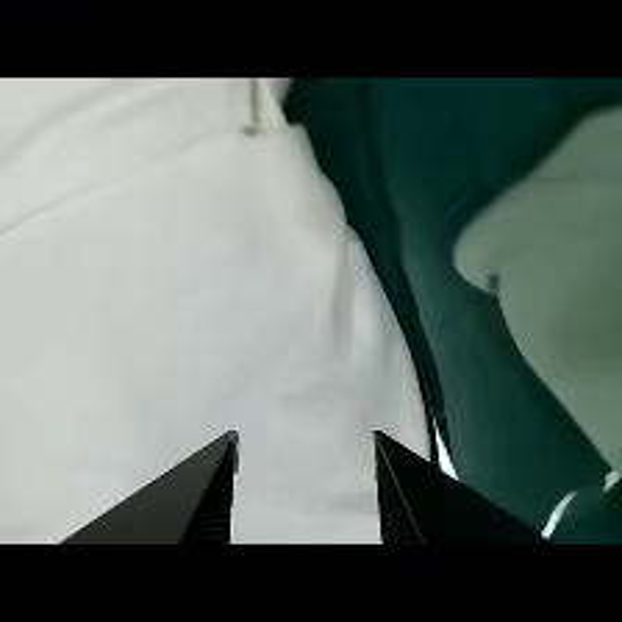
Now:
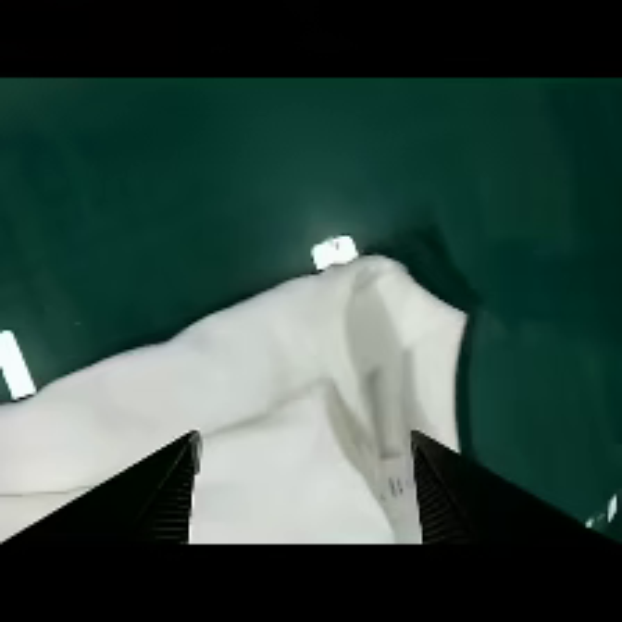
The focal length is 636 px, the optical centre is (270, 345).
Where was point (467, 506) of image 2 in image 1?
on the gripper
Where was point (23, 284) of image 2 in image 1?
out of view
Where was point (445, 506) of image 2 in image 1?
on the gripper
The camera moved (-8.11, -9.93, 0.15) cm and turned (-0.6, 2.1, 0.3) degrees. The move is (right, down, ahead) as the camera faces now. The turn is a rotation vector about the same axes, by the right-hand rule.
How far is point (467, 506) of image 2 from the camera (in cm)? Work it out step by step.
Match in image 1: it moves with the camera, so can't triangulate
Depth ≈ 14.6 cm
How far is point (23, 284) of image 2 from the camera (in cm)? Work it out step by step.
Match in image 1: out of view, so can't triangulate
Depth ≈ 39.8 cm
